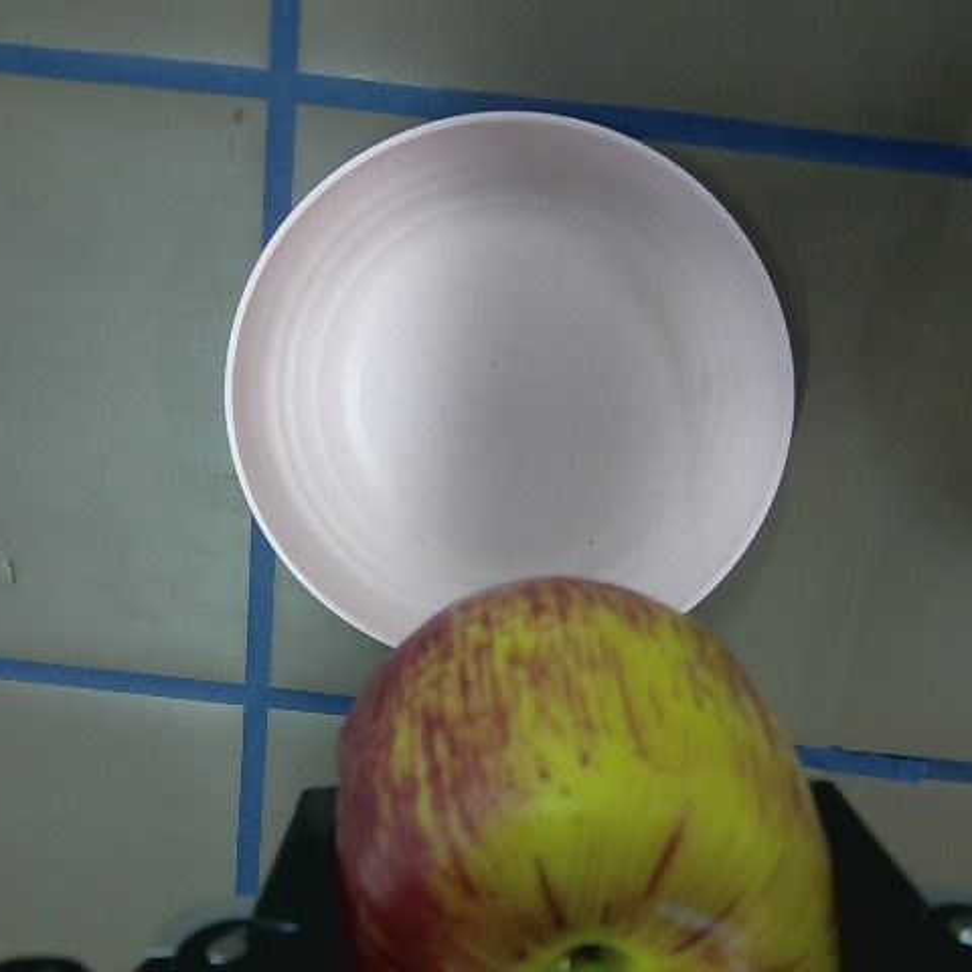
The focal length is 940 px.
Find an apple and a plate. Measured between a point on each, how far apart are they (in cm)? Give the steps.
Apple: at (574, 790), depth: about 11.6 cm
Plate: at (511, 359), depth: about 34.7 cm
Difference in the image plane: about 8.4 cm
Depth difference = 34.7 - 11.6 = 23.1 cm
Straight-line distance = sqrt(difference in the image plane^2 + depth difference^2) = sqrt(8.4^2 + 23.1^2) = 24.6 cm
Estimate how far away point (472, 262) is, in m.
0.337
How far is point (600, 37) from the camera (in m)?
0.319
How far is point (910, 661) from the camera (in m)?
0.381
